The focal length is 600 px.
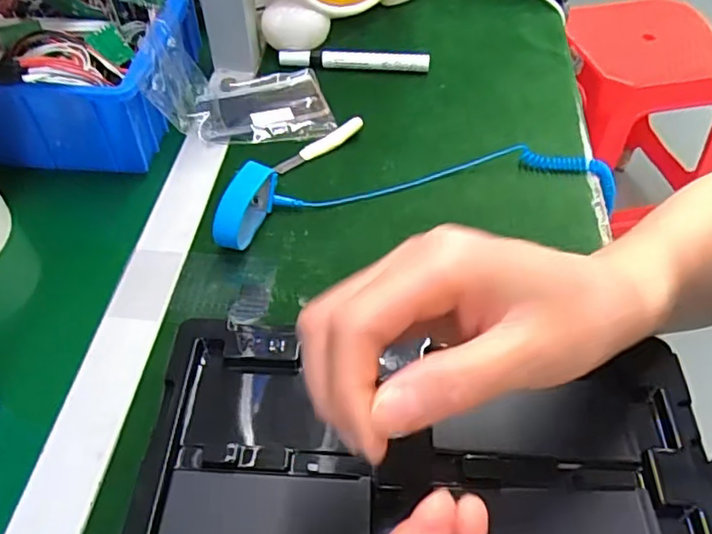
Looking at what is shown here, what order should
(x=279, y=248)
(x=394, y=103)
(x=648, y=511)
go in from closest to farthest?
(x=648, y=511) < (x=279, y=248) < (x=394, y=103)

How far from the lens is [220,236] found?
0.410 meters

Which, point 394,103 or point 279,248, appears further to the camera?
point 394,103

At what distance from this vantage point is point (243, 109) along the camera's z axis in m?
0.520

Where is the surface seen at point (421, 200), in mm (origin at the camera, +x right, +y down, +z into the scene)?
(50, -51, 461)

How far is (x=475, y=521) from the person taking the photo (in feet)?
0.633

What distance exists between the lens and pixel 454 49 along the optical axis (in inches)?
22.80

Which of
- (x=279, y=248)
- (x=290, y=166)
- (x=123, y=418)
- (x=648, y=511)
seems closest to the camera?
(x=648, y=511)

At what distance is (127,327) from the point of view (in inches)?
15.06

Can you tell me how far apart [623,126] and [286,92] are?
31.34 inches

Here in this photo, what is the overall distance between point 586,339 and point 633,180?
1481 millimetres

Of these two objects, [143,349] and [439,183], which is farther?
[439,183]

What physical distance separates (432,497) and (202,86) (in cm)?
43.1

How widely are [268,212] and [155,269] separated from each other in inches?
3.62

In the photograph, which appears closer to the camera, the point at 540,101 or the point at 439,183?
the point at 439,183

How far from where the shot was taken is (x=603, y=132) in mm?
1116

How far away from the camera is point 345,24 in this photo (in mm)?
601

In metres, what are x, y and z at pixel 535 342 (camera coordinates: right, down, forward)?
(0.058, 0.025, 0.200)

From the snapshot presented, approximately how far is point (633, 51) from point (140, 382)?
1.096m

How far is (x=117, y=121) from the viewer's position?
1.433ft

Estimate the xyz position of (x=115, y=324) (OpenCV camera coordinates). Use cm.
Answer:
(-15.8, 3.8, 38.4)

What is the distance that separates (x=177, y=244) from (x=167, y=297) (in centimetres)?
4.8

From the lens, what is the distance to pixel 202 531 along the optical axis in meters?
0.282
